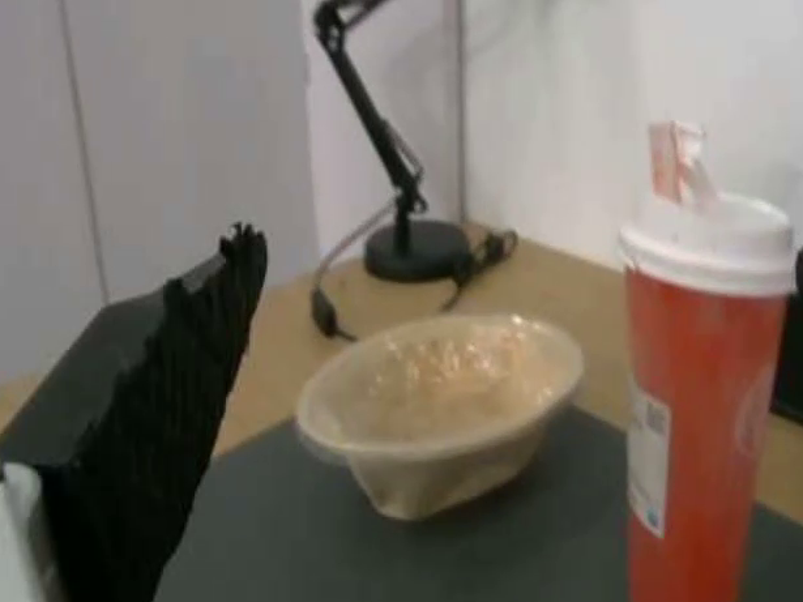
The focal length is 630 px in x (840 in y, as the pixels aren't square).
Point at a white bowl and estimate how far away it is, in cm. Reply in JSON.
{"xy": [435, 410], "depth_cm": 48.6}
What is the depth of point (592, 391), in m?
0.58
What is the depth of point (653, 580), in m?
0.33
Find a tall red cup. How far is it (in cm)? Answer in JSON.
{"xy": [709, 270], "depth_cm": 26.8}
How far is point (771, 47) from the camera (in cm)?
67.5
